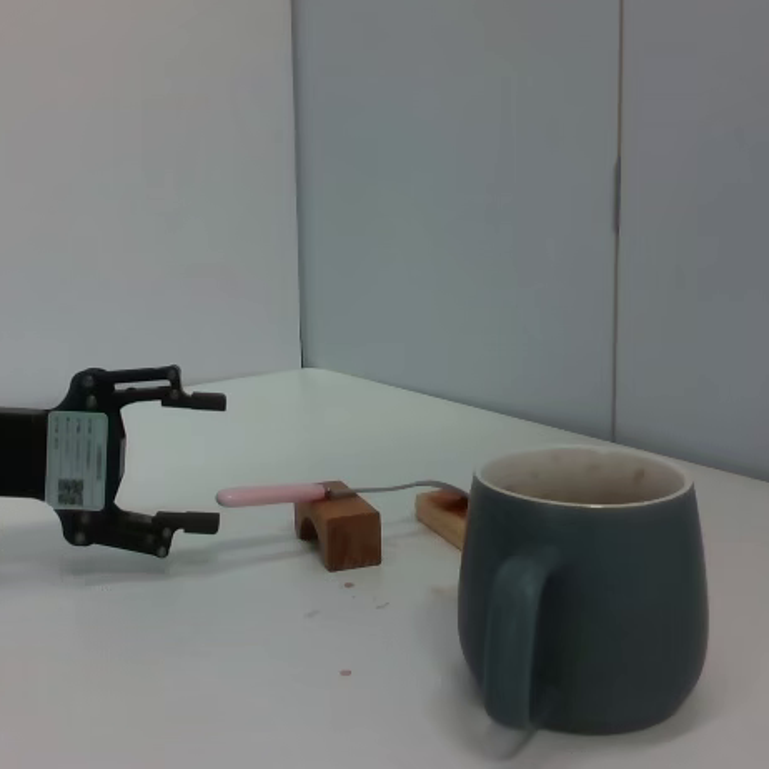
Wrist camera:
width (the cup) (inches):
3
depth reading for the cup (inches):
14
